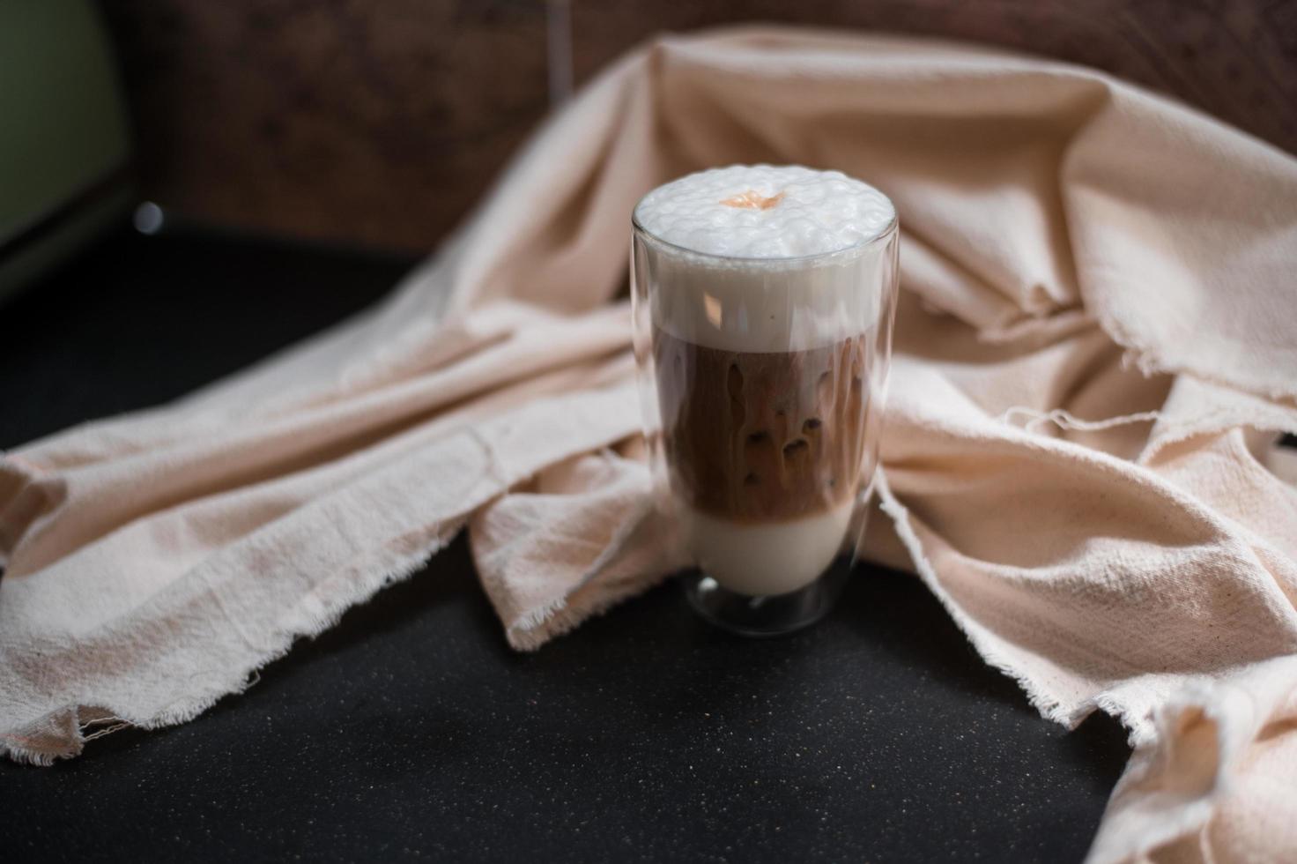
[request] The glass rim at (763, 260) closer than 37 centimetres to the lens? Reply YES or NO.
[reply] NO
